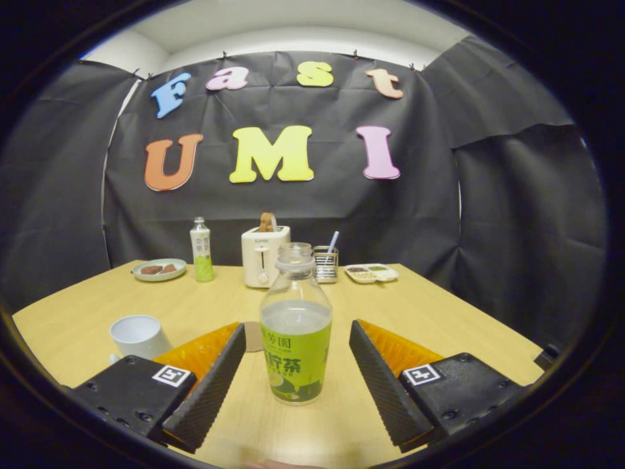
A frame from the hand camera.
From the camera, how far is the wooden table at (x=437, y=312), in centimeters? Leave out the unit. 36.7
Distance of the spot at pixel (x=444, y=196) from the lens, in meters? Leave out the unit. 0.816
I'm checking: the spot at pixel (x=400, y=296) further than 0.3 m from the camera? yep
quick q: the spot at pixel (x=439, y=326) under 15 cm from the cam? nope
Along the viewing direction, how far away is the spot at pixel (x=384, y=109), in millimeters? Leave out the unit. 787
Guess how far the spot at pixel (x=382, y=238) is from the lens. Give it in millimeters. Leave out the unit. 834
